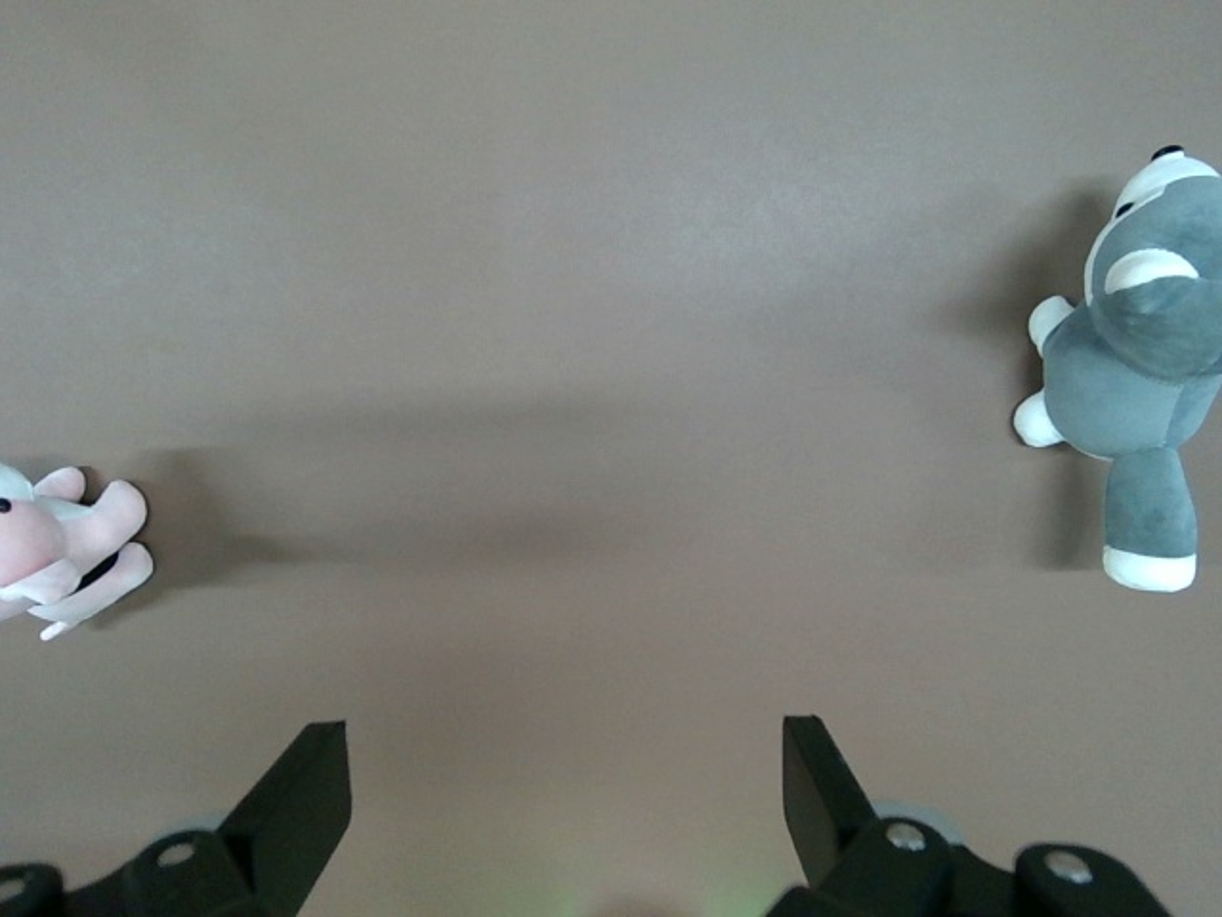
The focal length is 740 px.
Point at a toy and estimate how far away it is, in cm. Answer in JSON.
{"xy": [52, 535], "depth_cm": 51.4}
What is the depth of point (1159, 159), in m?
0.445
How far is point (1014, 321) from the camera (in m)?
0.552
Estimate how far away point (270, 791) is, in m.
0.120
